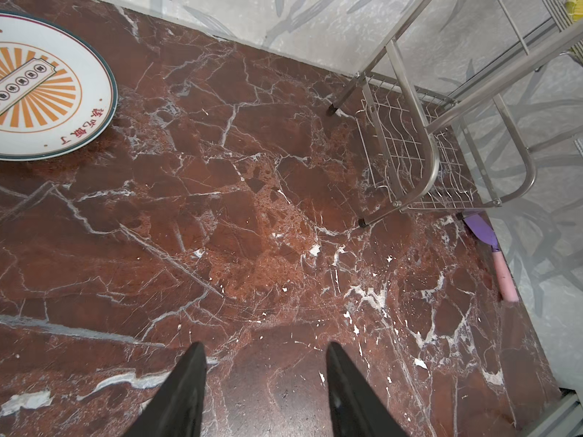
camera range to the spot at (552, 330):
25 inches
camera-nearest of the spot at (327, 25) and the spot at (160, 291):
The spot at (160, 291)
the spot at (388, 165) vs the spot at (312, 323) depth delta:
3 inches
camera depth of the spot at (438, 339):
18 inches
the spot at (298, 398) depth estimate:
12 inches
